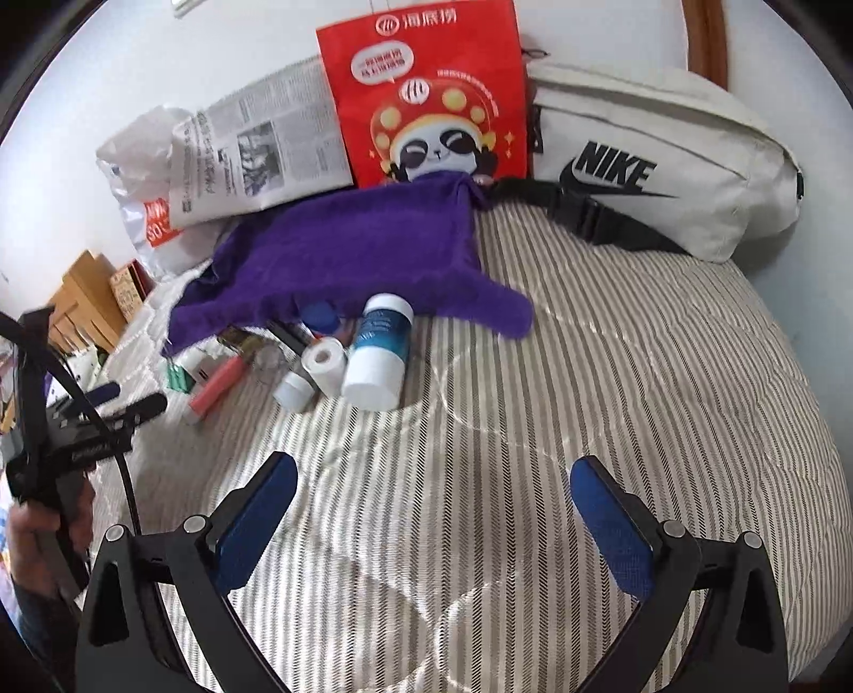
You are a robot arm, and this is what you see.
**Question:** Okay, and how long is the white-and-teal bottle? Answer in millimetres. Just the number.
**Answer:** 82

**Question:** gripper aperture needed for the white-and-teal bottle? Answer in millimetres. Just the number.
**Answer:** 38

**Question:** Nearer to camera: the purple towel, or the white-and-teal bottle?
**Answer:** white-and-teal bottle

